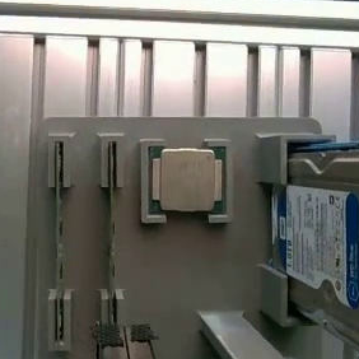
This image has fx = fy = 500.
Estimate how far from the lens the CPU at pixel x=188, y=182 is. No need to be exact.
355 mm
Estimate how far from the lens point x=257, y=206 is. No need to be exact.
381 mm
Estimate how far from the lens point x=300, y=5 is. No need to be exact.
391 mm
Estimate how far from the lens point x=17, y=18 is. No need to be exact.
349 mm
Estimate how far from the lens point x=211, y=323 is. No need to be exact.
359 mm
Estimate how far from the lens point x=14, y=222 is. No need to be exact.
353 mm
Point x=17, y=18 and the CPU at pixel x=188, y=182: distance? No need to be exact.
173 mm
